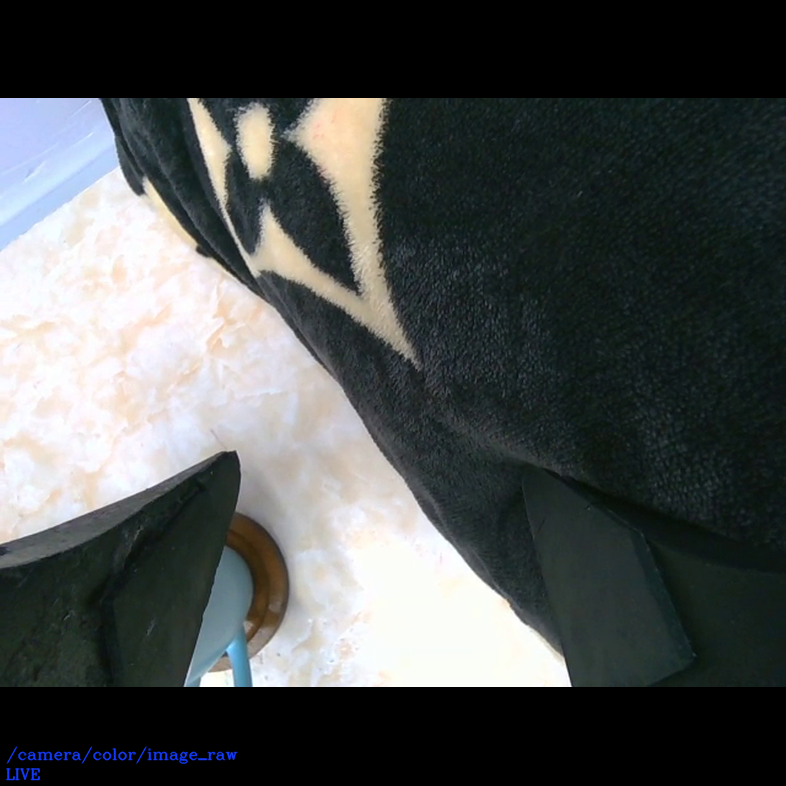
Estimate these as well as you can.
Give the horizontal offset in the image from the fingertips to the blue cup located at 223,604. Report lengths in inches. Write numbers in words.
Left by four inches.

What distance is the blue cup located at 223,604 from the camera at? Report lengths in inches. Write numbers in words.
Eleven inches.

